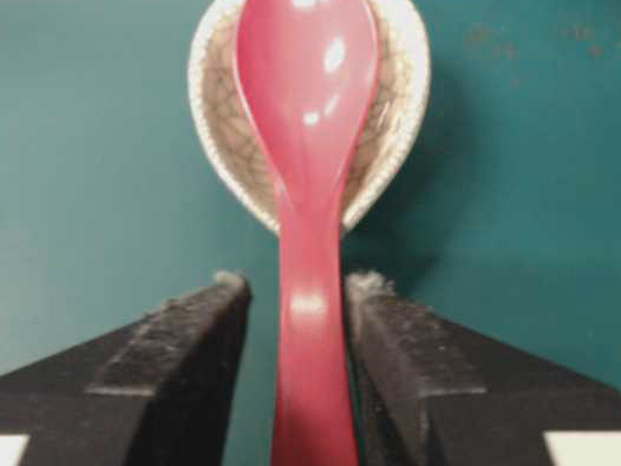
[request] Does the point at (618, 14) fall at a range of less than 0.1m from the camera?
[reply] nope
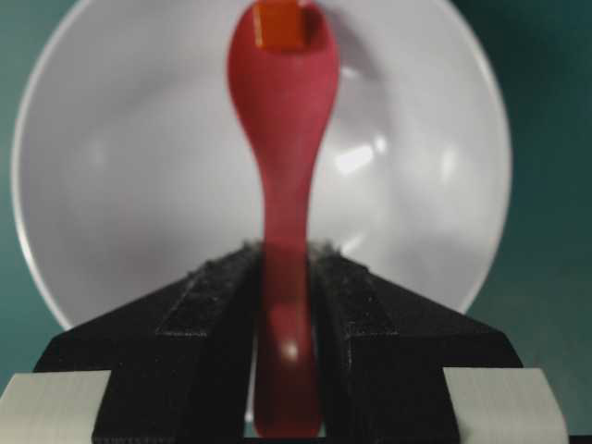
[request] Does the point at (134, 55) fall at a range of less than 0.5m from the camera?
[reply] yep
